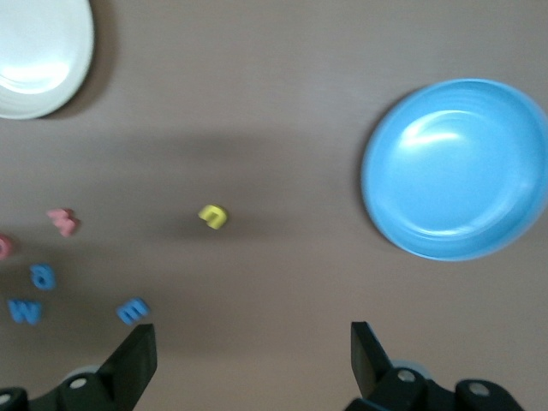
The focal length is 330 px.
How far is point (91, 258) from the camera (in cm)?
43.0
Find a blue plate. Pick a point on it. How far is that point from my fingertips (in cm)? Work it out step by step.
Where the fingertips would meet: at (254, 327), depth: about 16.4 cm
Blue plate: at (455, 166), depth: about 37.1 cm
Forward = object depth - fingertip depth = 37.1 - 16.4 = 20.7 cm
Right of the fingertips: about 21.4 cm
Down from the fingertips: about -10.5 cm
Straight-line distance = sqrt(forward^2 + right^2 + down^2) = sqrt(20.7^2 + 21.4^2 + (-10.5)^2) = 31.6 cm
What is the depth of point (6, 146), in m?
0.400
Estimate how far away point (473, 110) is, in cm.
35.6
